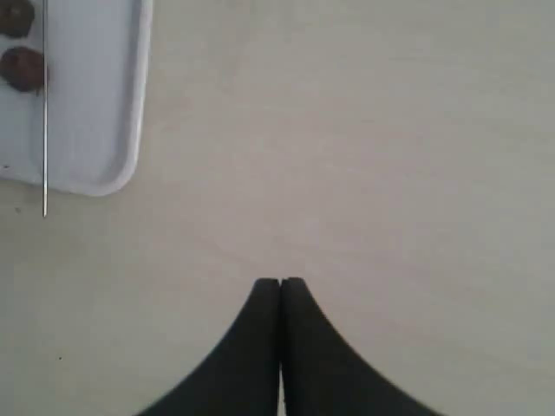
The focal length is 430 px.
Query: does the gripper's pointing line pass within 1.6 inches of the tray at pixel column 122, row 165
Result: No
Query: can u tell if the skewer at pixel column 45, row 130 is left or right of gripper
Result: It's left for the skewer at pixel column 45, row 130.
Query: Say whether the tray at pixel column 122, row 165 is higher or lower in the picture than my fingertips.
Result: The tray at pixel column 122, row 165 is higher in the picture.
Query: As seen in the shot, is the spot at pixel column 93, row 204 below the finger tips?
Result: No.
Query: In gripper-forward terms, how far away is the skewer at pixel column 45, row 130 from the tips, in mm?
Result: 183 millimeters along the approach axis.
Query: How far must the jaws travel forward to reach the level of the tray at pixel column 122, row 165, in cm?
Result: 16.1 centimeters from the fingertips.
